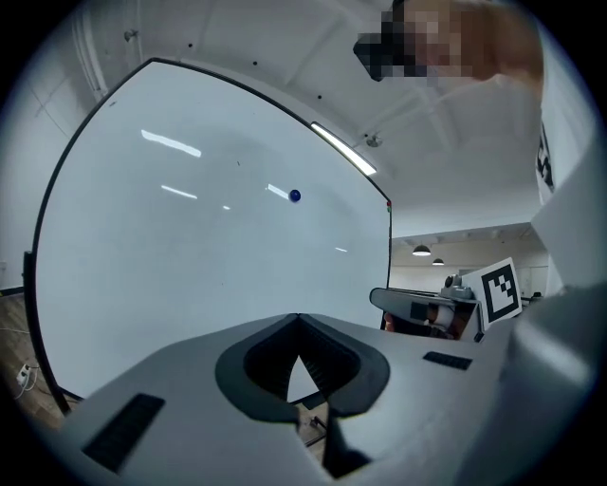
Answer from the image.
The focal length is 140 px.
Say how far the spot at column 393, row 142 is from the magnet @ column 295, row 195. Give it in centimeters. Roughly 269.5cm
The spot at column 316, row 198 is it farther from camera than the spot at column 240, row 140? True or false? True
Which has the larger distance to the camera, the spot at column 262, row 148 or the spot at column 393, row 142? The spot at column 393, row 142
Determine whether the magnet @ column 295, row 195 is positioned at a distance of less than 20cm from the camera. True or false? False
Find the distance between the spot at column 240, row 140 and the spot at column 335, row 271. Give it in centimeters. Roughly 42.3cm
